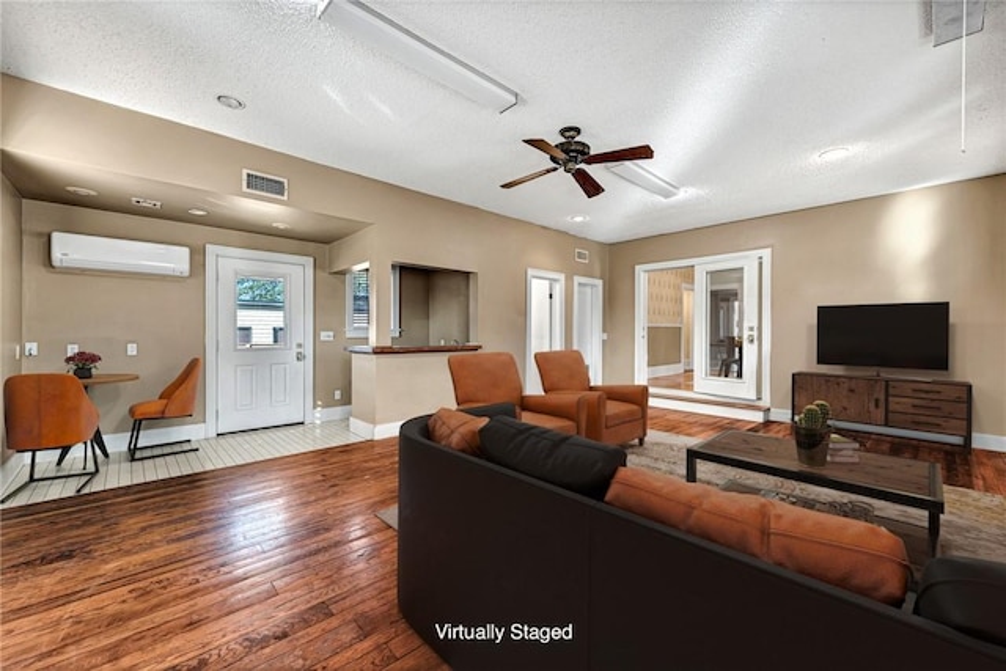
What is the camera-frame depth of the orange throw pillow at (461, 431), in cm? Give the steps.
Edges: (427, 421), (479, 437)
Real span across the view ~ 20.9 cm
Apparent span = sqrt((479 - 427)**2 + (437 - 421)**2) = 54 px
Focal length ~ 410 px
Depth = focal length * real span / apparent span = 410 * 20.9 / 54 = 158.7 cm
